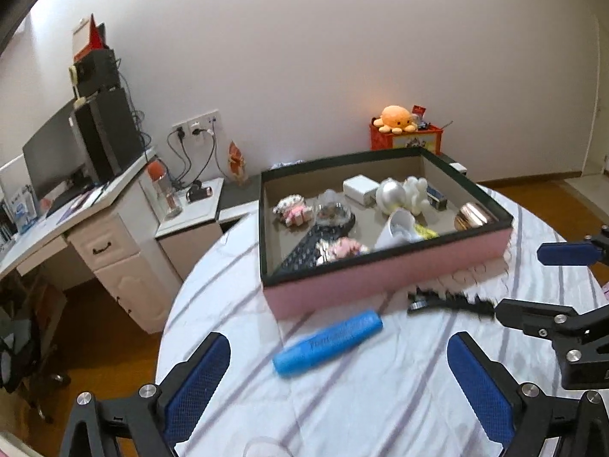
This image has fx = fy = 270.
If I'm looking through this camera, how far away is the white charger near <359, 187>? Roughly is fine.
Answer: approximately 38 cm
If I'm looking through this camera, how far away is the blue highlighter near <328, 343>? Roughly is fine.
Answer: approximately 22 cm
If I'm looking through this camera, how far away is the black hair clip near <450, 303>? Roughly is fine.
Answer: approximately 24 cm
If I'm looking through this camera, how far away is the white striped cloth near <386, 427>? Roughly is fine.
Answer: approximately 17 cm
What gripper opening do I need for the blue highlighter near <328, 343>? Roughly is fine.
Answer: approximately 3 cm
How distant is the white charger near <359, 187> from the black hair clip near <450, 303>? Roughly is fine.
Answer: approximately 22 cm
